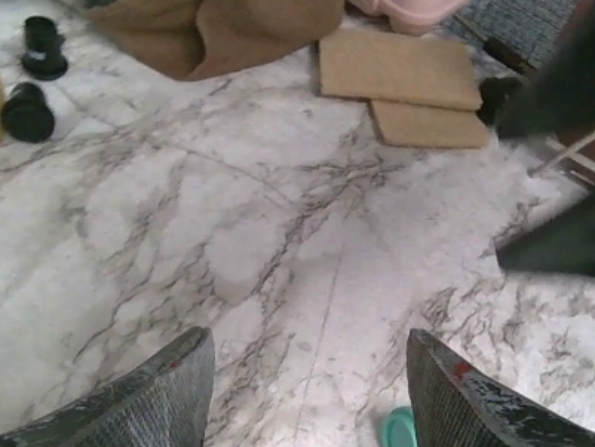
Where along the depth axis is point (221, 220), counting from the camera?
42.5 cm.

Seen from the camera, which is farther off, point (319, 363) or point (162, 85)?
Point (162, 85).

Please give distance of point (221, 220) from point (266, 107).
13.6 cm.

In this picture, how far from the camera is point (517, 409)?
8.9 cm.

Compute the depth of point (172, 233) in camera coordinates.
41.0 cm.

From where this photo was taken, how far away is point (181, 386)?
11.5 cm.

